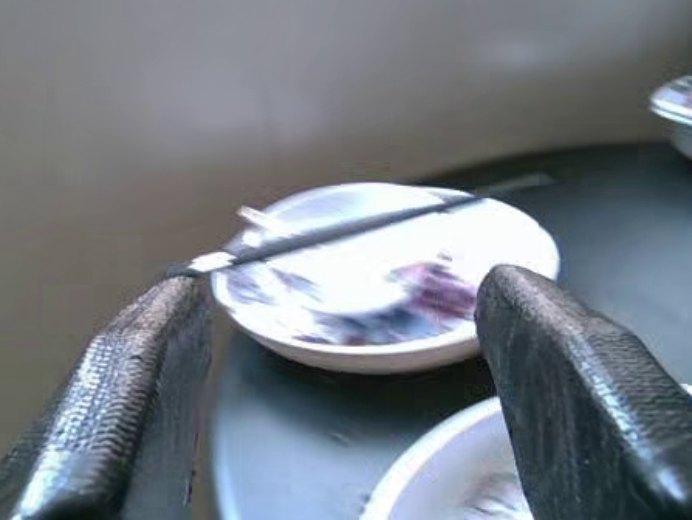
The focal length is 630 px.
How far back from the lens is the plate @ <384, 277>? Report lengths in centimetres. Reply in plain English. Somewhere near 35.0 centimeters.
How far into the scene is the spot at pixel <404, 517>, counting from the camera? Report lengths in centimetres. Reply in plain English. Around 22.1 centimeters.
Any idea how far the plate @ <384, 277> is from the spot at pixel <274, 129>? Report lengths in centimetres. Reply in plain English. It's about 23.7 centimeters.
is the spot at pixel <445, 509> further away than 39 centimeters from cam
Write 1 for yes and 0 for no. 0
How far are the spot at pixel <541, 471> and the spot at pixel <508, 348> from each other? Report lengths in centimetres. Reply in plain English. Around 1.8 centimeters, point to point.
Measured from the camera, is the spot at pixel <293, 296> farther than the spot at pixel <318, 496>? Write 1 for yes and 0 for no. 1
